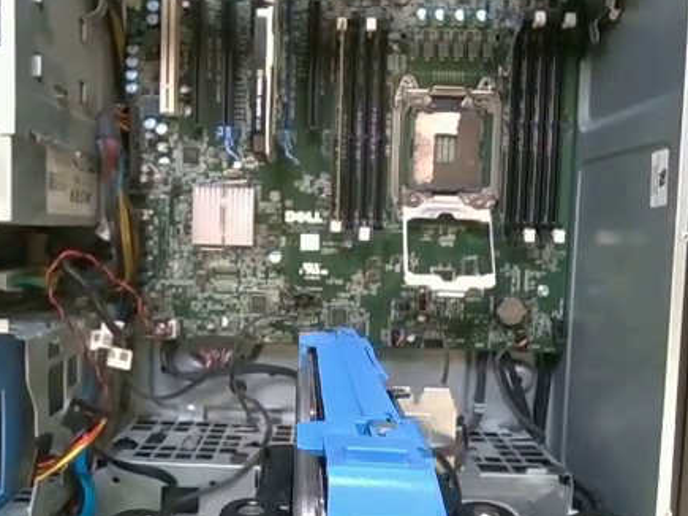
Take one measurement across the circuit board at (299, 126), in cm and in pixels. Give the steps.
Real span ≈ 31.3 cm
Edges: (137, 119), (573, 138)
Span in the image = √((573 - 137)² + (138 - 119)²) = 436 px
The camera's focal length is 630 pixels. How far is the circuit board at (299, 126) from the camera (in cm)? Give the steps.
Depth = focal length × real span / span in the image = 630 × 31.3 / 436 = 45.2 cm
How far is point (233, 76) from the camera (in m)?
0.447
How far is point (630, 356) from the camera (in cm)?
35.6
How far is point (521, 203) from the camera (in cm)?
44.8
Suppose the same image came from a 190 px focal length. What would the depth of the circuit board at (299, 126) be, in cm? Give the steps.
Depth = focal length × real span / span in the image = 190 × 31.3 / 436 = 13.6 cm
